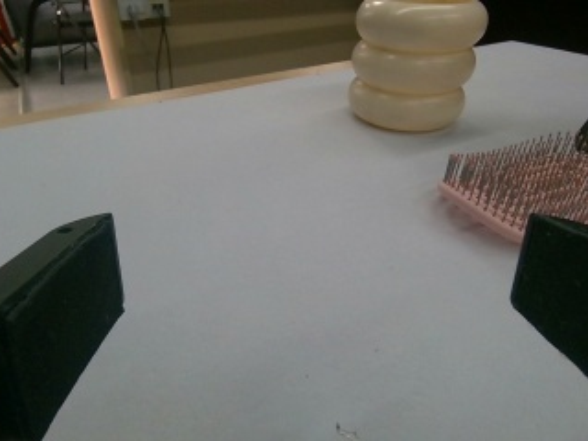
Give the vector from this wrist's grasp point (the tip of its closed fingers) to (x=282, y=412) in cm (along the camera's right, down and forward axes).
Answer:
(-0.8, 6.3, 3.2)

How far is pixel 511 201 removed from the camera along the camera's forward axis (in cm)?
23.6

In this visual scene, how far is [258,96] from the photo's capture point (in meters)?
0.428

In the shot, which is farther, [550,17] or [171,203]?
[550,17]

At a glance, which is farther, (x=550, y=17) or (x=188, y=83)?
(x=188, y=83)

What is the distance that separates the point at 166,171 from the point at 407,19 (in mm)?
213

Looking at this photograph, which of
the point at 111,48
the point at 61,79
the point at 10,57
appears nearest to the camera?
the point at 111,48

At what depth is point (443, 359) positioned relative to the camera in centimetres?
16.8

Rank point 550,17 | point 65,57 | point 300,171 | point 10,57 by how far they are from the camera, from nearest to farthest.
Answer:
point 300,171
point 550,17
point 10,57
point 65,57

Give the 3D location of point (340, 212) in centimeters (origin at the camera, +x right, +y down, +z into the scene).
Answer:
(2.9, -0.5, 25.4)

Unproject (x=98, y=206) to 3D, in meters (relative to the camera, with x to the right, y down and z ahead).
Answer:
(-0.127, -0.009, 0.252)

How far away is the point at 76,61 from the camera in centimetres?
317.9

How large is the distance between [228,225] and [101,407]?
12.1cm

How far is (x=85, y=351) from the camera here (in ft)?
0.242

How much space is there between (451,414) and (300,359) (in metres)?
0.059

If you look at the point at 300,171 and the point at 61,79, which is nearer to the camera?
the point at 300,171

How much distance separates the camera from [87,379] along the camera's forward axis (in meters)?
0.153

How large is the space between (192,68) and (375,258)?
150.6 cm

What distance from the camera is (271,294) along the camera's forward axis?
194mm

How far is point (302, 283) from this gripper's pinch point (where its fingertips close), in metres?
0.091

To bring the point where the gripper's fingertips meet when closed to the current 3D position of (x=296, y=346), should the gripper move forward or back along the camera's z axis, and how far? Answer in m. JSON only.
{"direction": "forward", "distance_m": 0.056}

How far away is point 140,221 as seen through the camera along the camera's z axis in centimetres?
24.1

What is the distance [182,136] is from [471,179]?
0.755 ft

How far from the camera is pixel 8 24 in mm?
2904

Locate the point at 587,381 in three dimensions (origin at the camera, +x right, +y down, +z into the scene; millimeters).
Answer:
(116, 64, 163)

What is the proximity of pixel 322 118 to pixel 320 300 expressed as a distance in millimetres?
233

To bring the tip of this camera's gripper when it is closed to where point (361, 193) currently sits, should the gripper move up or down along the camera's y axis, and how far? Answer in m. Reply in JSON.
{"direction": "up", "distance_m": 0.026}
